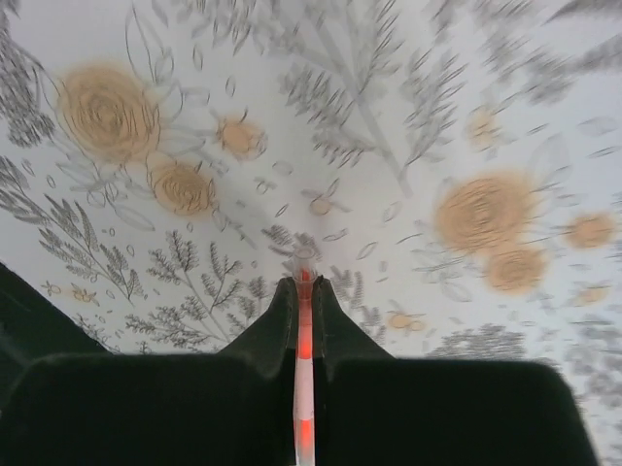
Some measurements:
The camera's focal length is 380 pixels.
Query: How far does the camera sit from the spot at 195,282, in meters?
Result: 0.208 m
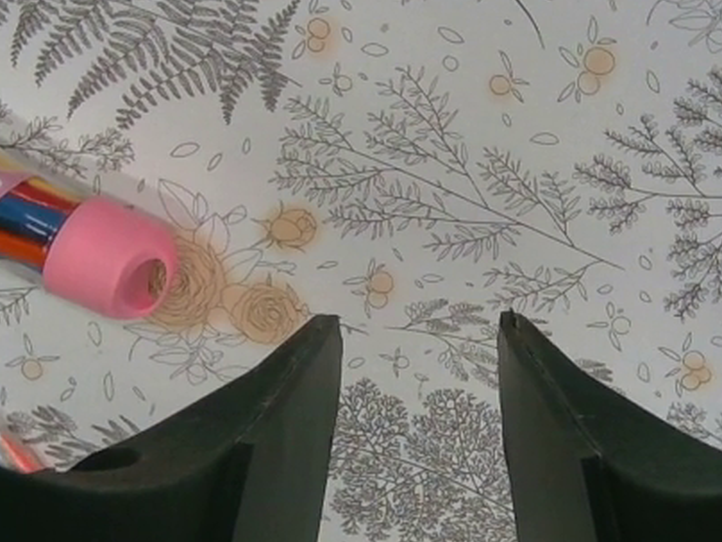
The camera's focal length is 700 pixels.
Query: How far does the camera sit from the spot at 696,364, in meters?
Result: 0.300 m
